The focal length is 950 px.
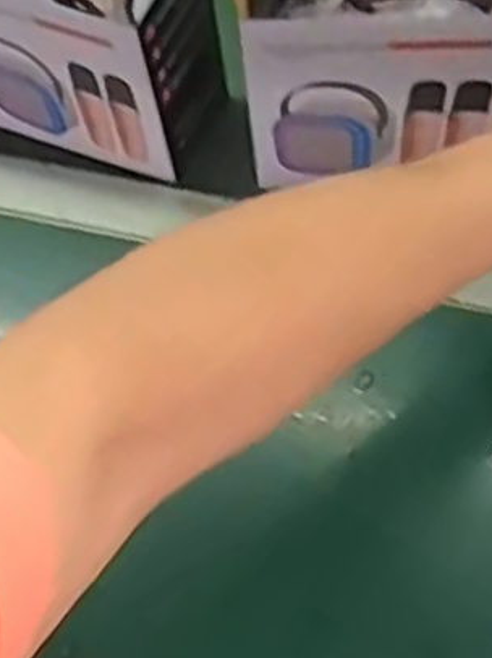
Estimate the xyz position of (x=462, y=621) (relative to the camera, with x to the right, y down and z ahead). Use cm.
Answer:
(10.5, 14.3, 47.1)

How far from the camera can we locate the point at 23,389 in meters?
0.27

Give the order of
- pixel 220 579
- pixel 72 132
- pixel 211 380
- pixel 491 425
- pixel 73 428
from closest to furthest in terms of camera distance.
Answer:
pixel 73 428
pixel 211 380
pixel 220 579
pixel 491 425
pixel 72 132

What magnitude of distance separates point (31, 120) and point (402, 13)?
25.2 cm

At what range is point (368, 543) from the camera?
1.576ft

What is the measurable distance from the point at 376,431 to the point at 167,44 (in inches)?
9.36

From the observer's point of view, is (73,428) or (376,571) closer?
(73,428)

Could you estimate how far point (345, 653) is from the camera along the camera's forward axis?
459 millimetres

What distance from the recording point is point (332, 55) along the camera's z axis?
48.7 cm

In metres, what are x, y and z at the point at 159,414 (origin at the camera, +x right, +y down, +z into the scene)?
(-0.026, 0.026, 0.290)

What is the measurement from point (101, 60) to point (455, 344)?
250 mm

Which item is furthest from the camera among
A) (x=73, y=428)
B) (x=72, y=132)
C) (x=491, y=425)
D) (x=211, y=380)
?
(x=72, y=132)

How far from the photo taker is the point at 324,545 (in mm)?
479

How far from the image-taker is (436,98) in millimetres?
518

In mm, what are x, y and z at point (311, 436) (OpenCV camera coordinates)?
(34, 56, 495)

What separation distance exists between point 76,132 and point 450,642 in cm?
37.0

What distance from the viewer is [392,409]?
510mm

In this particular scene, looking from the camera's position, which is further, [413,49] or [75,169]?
[75,169]

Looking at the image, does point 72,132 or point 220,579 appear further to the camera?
point 72,132

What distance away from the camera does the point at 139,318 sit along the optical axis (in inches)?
11.44

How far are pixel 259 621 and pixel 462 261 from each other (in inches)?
8.15

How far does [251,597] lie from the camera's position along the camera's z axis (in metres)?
0.46

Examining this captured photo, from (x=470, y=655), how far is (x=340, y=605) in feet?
0.22
